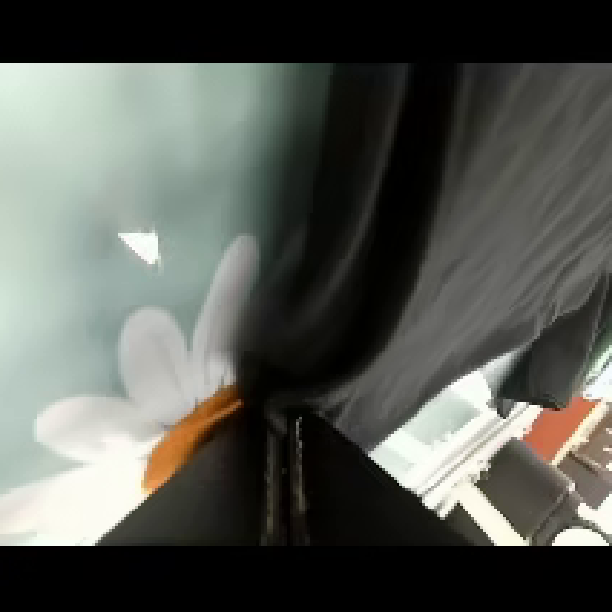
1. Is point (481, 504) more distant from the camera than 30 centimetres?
Yes
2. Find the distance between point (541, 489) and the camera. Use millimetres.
633 millimetres
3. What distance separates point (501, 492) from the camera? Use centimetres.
63.6 centimetres
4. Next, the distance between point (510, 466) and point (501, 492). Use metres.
0.027 metres
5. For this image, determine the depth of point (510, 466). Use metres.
0.650 metres
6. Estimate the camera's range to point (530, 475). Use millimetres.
642 millimetres
